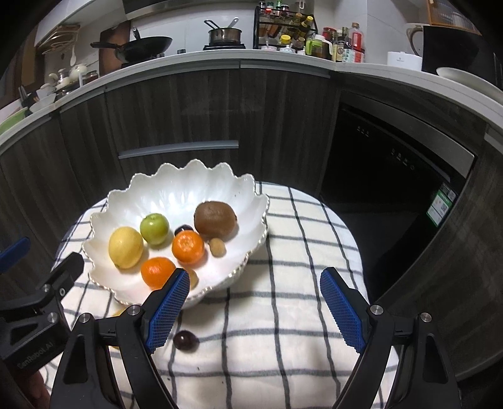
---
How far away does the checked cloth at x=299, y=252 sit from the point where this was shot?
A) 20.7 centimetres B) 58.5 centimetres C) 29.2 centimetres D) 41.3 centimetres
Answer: C
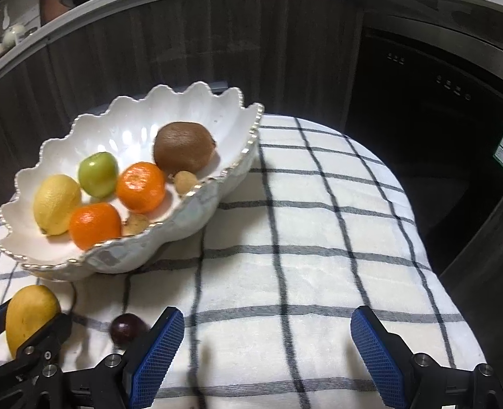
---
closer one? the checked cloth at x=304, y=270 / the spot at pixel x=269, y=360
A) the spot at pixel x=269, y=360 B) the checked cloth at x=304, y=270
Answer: A
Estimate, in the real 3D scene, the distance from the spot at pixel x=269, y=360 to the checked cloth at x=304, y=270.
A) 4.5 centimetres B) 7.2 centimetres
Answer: B
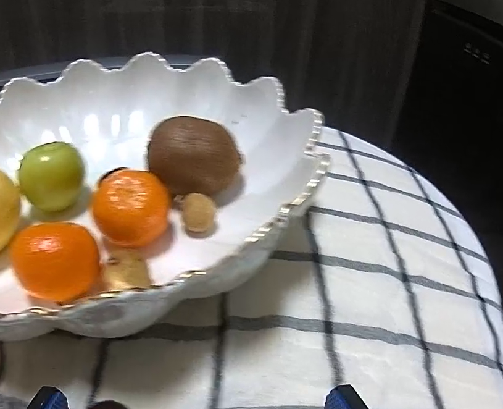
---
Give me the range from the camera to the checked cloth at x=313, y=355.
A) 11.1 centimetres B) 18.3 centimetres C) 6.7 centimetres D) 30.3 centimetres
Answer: B
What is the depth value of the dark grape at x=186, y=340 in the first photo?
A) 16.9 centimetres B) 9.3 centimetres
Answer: A
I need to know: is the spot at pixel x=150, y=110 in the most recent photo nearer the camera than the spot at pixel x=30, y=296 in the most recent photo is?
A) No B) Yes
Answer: A
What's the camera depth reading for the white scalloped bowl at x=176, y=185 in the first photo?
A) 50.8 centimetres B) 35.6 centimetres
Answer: B
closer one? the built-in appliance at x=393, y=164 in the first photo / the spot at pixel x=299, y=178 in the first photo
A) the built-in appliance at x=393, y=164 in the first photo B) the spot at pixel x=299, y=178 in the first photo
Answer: A
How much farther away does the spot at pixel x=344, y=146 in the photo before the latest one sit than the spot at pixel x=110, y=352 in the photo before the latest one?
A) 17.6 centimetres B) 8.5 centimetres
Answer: A
